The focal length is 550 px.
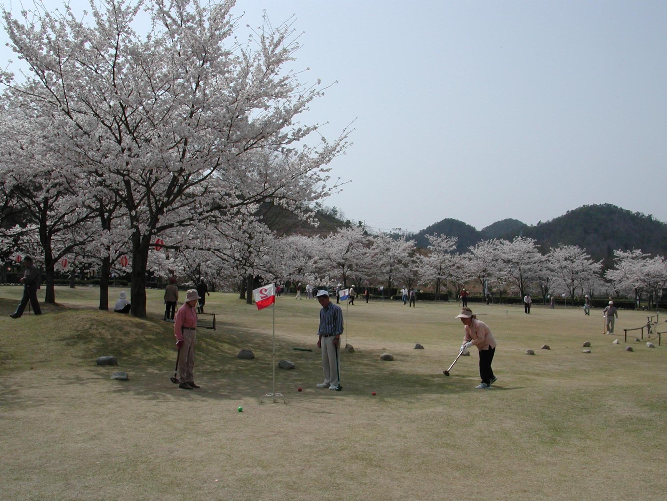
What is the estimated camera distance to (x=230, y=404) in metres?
9.23

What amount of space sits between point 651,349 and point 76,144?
19984 millimetres

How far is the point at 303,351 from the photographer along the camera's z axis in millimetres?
16828

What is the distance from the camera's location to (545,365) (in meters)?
15.1

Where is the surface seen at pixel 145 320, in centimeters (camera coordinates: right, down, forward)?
(-565, 210, 1664)

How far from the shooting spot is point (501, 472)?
18.9ft

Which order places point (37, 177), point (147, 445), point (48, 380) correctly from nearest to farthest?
point (147, 445)
point (48, 380)
point (37, 177)

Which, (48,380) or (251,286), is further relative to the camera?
(251,286)

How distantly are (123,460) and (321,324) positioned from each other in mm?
5226

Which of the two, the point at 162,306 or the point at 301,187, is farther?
the point at 162,306

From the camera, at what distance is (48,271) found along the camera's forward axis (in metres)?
24.0

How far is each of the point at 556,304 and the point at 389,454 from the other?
78715mm

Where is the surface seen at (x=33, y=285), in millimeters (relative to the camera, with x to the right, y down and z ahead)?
(-9236, 1073, 17000)

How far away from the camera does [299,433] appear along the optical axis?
7.23 meters

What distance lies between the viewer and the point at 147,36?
53.7 feet

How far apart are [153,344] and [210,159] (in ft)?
17.6

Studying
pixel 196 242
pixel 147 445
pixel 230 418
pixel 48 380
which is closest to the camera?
pixel 147 445

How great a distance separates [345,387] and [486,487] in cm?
611

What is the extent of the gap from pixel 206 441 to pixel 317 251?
70.3m

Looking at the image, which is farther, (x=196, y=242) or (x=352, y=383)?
(x=196, y=242)

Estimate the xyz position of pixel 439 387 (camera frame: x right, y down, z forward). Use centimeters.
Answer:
(216, 279, 1123)

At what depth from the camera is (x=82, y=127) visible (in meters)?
15.8

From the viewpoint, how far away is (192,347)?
34.6 ft
